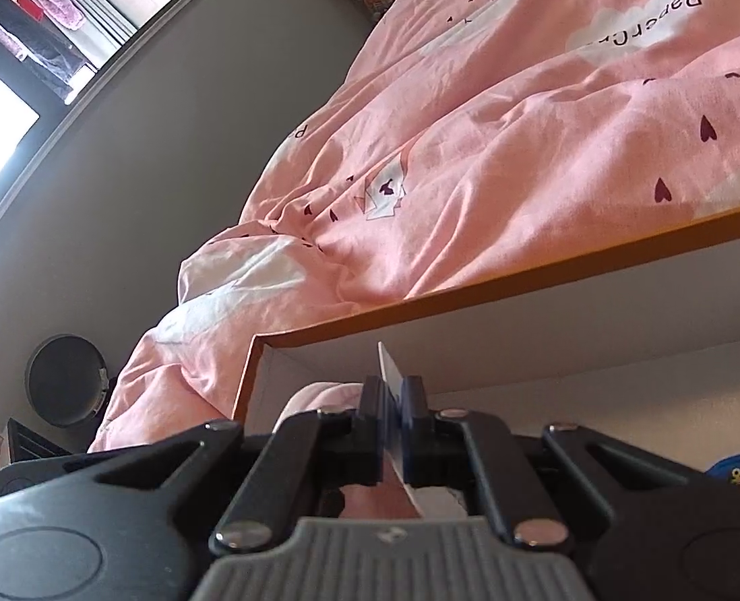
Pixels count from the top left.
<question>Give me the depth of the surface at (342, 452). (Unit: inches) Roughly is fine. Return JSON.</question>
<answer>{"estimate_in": 4}</answer>
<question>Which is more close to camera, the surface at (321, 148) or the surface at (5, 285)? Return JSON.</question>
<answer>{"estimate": "surface at (321, 148)"}</answer>
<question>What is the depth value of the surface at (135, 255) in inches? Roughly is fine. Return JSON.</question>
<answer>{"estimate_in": 52}</answer>
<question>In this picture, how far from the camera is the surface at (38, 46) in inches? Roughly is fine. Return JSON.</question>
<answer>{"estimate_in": 65}</answer>
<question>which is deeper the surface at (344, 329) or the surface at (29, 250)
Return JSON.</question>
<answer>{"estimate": "surface at (29, 250)"}</answer>
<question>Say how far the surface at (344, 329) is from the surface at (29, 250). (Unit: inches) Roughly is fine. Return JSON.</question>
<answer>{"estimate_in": 49}</answer>
